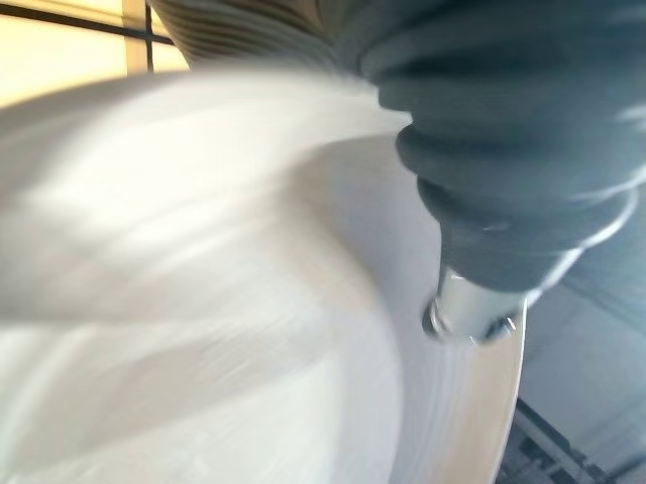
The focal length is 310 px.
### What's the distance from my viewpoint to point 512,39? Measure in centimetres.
~8.4 cm

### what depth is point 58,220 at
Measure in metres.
~0.079 m

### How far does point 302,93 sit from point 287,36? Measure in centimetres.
~1.7 cm

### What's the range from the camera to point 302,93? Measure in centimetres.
~9.2 cm

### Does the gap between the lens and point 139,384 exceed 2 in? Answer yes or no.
yes

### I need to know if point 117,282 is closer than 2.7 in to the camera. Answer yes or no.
no

